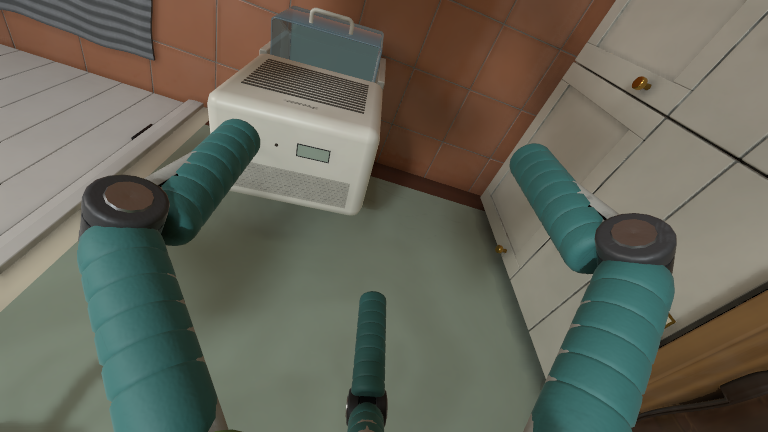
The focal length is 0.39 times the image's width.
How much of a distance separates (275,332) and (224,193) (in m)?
0.612

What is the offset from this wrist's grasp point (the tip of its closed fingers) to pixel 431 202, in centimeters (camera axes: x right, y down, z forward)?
(17.7, -4.8, 104.3)

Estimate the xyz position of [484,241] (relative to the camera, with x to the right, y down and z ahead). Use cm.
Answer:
(35.0, 8.9, 110.5)

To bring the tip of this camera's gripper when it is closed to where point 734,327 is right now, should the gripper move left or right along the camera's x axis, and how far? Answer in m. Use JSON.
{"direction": "right", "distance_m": 0.452}

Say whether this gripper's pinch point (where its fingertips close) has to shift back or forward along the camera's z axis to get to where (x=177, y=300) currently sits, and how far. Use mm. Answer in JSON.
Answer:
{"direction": "back", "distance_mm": 69}

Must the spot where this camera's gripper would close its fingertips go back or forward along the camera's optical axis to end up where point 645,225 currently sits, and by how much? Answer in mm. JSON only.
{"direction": "back", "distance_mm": 63}

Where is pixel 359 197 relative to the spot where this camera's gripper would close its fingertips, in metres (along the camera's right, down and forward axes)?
(-0.052, -0.038, 0.555)

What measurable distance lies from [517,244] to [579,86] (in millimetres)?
462

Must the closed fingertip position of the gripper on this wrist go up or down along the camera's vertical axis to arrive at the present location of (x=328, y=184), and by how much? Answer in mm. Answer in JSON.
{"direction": "up", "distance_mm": 63}

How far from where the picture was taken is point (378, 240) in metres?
0.924

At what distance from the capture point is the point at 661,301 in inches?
2.37

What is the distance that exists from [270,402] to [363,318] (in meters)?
0.504

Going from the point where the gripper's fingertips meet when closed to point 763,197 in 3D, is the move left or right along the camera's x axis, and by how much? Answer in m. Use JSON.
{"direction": "right", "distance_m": 0.527}

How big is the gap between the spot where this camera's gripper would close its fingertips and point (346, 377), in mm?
577

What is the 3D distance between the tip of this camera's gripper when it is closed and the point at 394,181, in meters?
1.070

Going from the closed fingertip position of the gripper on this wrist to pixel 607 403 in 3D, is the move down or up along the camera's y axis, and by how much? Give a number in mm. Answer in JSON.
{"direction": "down", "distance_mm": 33}

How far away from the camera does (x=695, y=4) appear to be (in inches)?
24.32

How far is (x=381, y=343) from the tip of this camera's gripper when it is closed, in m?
0.061

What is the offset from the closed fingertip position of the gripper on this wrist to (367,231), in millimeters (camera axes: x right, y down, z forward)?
(-47, 48, 806)

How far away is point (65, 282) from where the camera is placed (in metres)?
0.564
